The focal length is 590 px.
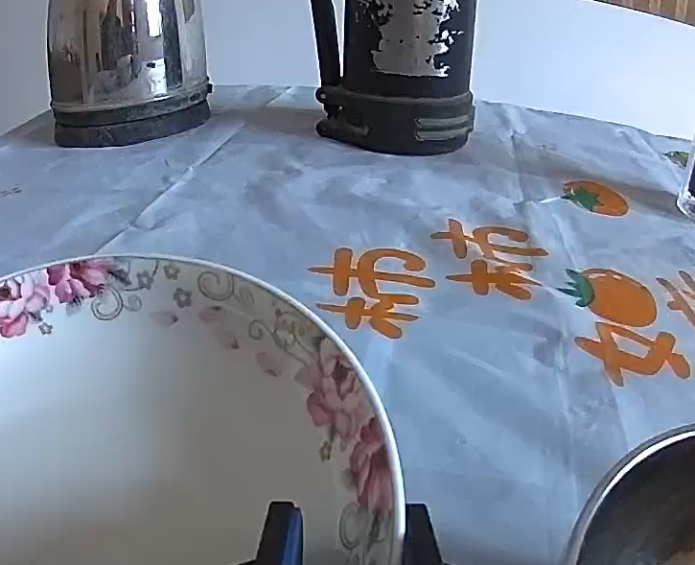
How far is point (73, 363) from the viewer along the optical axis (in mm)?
171

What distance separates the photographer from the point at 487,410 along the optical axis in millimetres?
219

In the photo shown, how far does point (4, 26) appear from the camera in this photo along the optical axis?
1826 mm

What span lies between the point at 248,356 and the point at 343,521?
59 mm

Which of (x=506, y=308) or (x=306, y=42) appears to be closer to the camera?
(x=506, y=308)

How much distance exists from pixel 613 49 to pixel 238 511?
177.0 centimetres

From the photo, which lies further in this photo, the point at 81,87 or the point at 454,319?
the point at 81,87

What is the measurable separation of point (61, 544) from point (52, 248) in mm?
238

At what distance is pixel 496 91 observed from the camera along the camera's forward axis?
166.9 centimetres

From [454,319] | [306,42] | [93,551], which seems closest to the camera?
[93,551]

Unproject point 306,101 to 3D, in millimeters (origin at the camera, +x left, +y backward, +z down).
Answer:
(43, -612, -195)

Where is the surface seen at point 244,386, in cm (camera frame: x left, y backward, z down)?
(2.9, -16.2, 2.9)

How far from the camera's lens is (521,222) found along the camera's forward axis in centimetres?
36.8

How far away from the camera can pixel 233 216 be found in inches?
14.16

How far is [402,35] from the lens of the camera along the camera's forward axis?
0.423 m

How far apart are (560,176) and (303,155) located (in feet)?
0.674

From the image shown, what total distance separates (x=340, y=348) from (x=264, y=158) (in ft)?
1.092

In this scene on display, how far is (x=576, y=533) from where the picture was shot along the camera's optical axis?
10.3 centimetres

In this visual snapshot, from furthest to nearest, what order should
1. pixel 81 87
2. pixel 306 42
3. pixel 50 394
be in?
pixel 306 42
pixel 81 87
pixel 50 394

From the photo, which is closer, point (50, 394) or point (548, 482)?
point (50, 394)

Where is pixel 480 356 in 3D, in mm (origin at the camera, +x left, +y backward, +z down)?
(-57, -247, 31)

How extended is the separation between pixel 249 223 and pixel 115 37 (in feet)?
0.878

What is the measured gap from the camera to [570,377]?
0.238m
